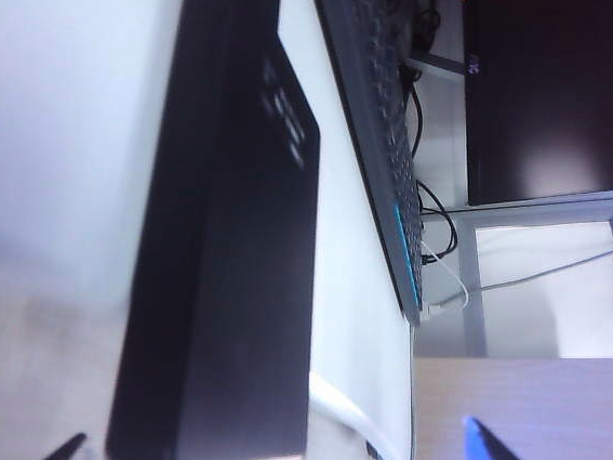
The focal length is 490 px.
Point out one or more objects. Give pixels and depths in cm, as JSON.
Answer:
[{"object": "drive", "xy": [225, 263], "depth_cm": 10.5}, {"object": "keyboard", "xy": [383, 132], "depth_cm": 33.5}]

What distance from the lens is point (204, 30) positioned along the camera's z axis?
0.112m

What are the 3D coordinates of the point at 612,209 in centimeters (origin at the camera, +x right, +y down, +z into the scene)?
(52.8, -3.6, 83.3)

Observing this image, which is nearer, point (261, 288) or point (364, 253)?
point (261, 288)

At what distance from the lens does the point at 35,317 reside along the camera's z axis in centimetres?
14.4

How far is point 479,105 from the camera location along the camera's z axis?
21.21 inches

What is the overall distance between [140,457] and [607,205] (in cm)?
93.2

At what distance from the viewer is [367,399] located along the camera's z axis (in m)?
0.318

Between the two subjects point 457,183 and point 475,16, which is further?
point 457,183

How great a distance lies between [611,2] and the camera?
0.422m

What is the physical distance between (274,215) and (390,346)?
336 millimetres

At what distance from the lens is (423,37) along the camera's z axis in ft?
1.832

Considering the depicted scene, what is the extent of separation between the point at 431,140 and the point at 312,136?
1.971 ft

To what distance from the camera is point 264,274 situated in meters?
0.126

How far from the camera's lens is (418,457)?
64.1cm

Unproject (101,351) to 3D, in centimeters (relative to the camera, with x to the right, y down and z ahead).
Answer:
(-6.9, 4.1, 16.9)

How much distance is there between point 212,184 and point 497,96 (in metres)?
0.498

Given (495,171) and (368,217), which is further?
(495,171)
